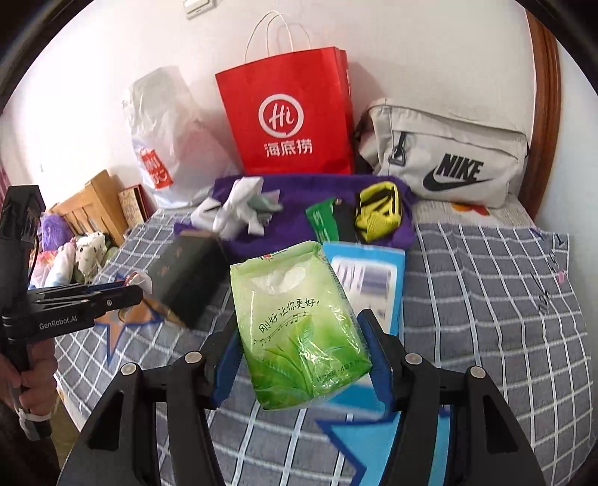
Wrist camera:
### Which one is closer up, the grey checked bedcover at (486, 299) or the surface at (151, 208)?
the grey checked bedcover at (486, 299)

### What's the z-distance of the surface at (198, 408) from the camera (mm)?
roughly 52mm

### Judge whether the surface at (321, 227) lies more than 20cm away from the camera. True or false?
true

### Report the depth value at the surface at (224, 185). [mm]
roughly 441mm

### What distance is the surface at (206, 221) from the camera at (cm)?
roughly 32.4cm

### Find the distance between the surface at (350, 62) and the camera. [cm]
roughly 34.3cm

